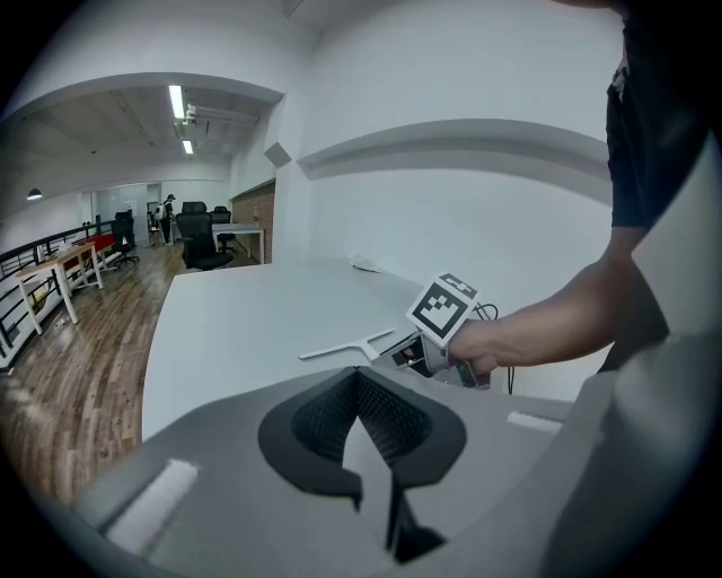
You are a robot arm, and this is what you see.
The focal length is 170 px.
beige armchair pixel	not in view
